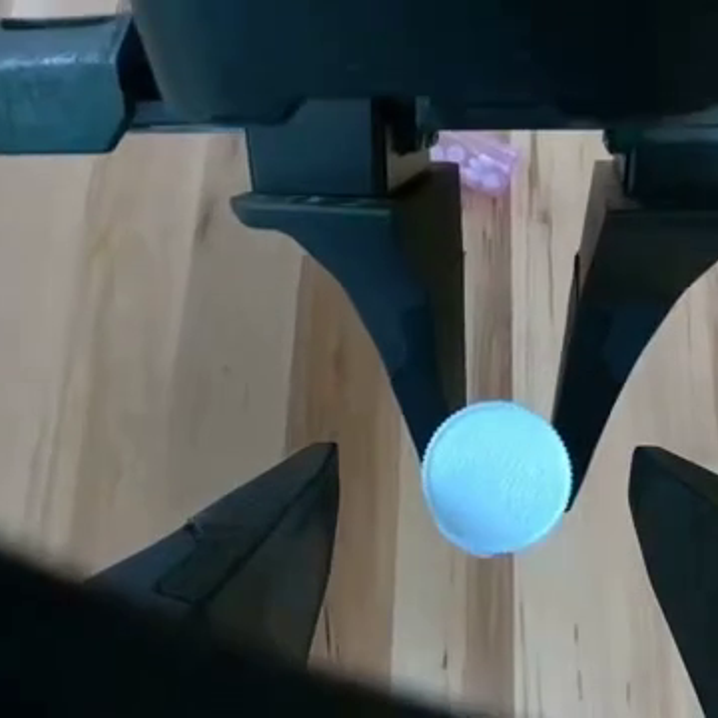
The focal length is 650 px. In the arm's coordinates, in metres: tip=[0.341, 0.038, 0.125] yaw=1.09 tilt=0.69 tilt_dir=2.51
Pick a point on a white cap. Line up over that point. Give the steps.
White cap: pixel (495, 479)
Spot straight below the gripper: (498, 476)
Offset right in the image ≈ -0.001 m
Offset up in the image ≈ 0.000 m
Image right, in the arm's axes = (cos(yaw), sin(yaw)) = (cos(1.09), sin(1.09)) = (0.462, 0.887)
Image up, in the arm's axes = (-sin(yaw), cos(yaw)) = (-0.887, 0.462)
Move = offset right · image right + offset up · image up = -0.001 · (0.462, 0.887) + 0.000 · (-0.887, 0.462) = (0.000, -0.001) m
Goal = tip + move = (0.341, 0.038) + (0.000, -0.001) = (0.341, 0.037) m
Distance to move = √(0.000² + (-0.001)²) = 0.001 m
Already lined up (within 0.02 m)? 0.001 < 0.02, so yes
